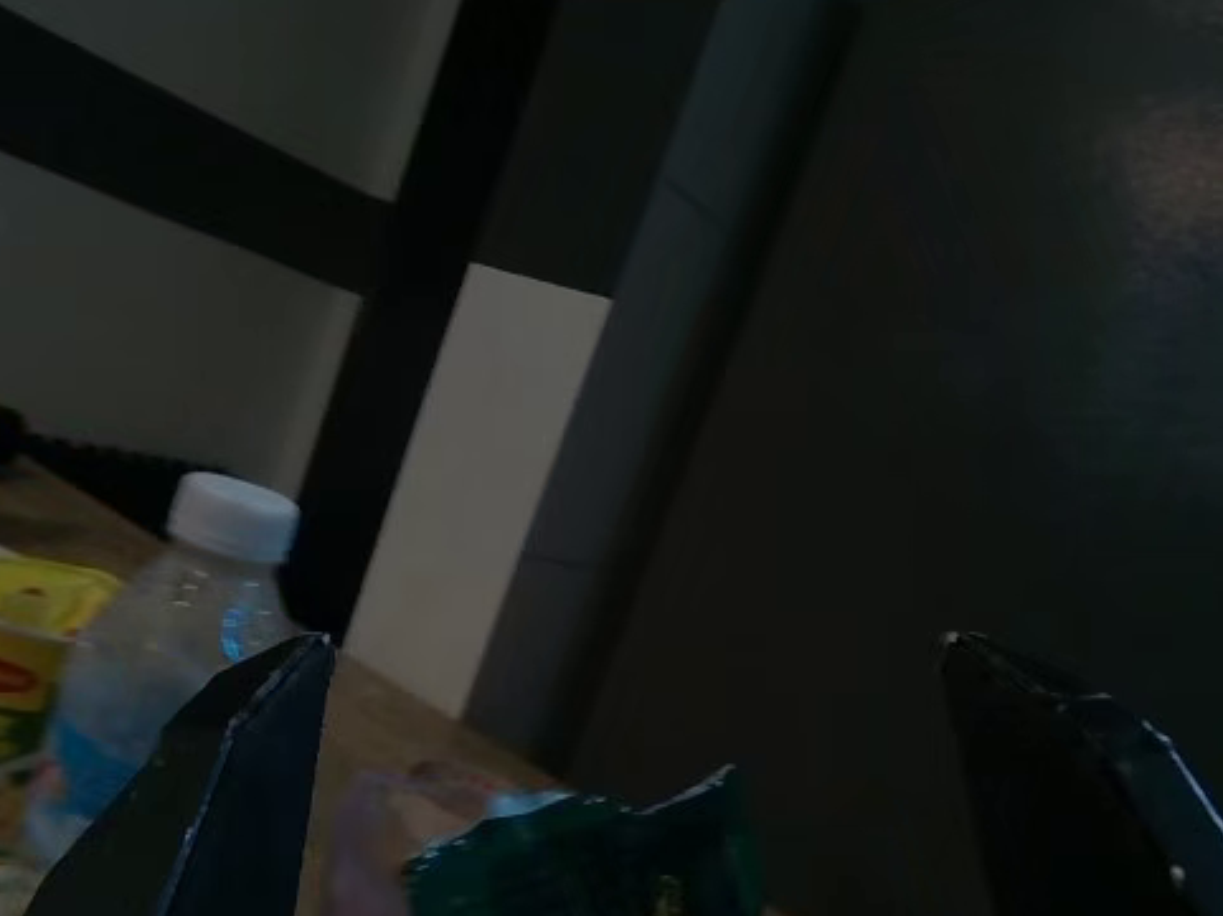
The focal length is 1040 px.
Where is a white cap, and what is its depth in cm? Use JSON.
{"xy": [234, 518], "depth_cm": 26.0}
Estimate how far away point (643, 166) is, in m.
0.70
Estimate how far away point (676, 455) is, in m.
0.81
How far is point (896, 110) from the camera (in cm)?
78.3
